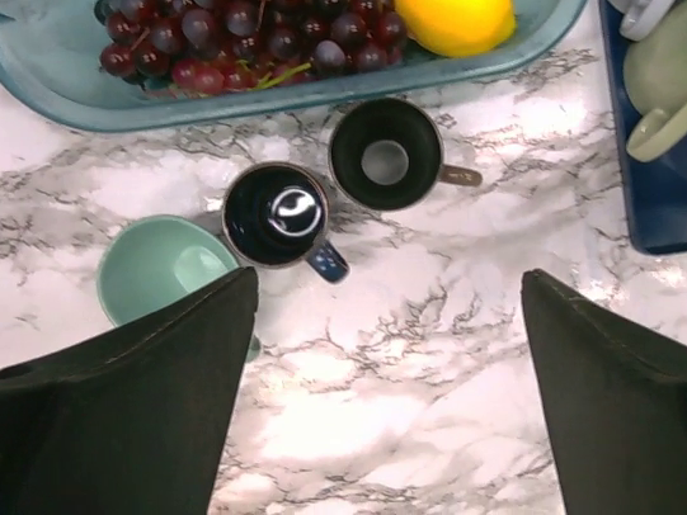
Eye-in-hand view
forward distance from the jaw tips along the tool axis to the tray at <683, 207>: 17 cm.
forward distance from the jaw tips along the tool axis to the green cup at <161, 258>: 12 cm.
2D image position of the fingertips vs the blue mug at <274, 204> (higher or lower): Lower.
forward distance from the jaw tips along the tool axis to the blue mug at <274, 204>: 15 cm.
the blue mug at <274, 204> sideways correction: Left: 9 cm.
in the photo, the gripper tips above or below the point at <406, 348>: Above.
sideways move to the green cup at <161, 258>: Left: 17 cm.
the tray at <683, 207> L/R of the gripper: Right.
